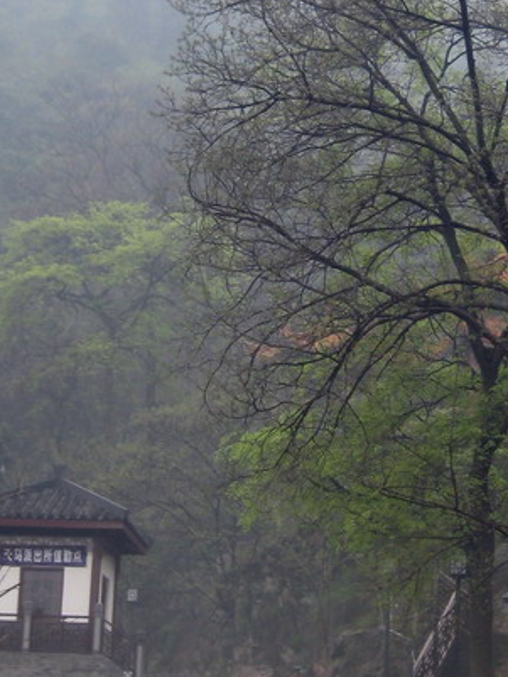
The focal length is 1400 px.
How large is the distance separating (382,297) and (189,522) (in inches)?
936

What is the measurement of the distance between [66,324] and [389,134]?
1369 inches

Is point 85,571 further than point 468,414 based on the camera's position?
Yes

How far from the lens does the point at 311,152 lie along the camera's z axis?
17.7 m

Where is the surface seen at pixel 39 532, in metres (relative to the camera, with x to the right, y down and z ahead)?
(-4.47, 4.05, 30.40)

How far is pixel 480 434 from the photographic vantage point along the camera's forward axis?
17901 millimetres

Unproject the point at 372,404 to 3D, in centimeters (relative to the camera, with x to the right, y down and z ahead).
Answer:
(162, 90, 1926)

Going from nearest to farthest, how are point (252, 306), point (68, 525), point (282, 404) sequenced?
point (282, 404) < point (252, 306) < point (68, 525)

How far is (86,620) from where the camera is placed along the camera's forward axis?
1184 inches

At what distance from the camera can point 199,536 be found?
41.0 m

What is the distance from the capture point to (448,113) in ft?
54.4

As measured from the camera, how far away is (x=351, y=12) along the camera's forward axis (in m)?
16.1

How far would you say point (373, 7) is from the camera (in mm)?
16283

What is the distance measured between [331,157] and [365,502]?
15.2 ft

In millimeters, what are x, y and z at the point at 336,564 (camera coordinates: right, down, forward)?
(2213, 5968, 37640)

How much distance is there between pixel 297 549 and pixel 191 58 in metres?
25.3

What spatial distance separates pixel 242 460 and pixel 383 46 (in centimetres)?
674

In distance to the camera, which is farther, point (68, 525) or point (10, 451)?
point (10, 451)

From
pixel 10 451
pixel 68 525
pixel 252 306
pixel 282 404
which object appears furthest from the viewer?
pixel 10 451

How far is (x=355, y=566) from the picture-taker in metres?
34.6

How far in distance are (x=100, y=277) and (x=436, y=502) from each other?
101ft

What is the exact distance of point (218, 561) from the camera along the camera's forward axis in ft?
136
